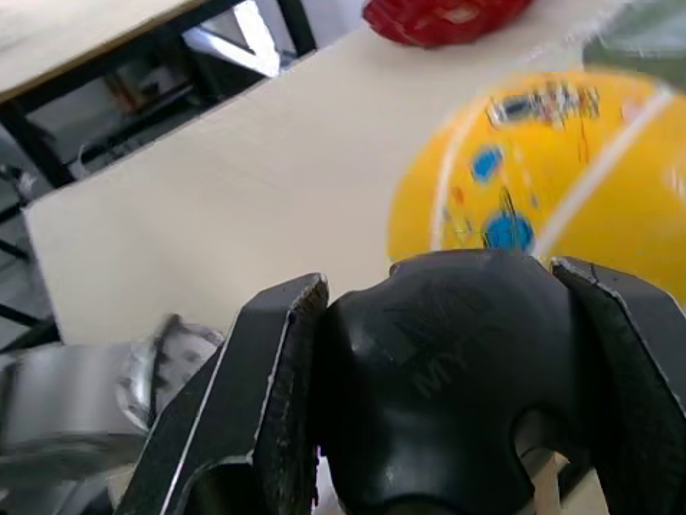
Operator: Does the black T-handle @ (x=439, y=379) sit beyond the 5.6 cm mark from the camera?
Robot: Yes.
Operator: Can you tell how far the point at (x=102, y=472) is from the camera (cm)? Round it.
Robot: Roughly 30 cm from the viewpoint.
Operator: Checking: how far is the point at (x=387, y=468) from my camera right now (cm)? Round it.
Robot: Approximately 7 cm.
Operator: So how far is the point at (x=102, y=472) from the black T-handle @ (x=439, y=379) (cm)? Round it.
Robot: ~29 cm
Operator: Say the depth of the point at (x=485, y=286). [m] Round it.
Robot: About 0.08 m from the camera.
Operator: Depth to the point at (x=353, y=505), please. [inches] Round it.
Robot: The depth is 3 in.
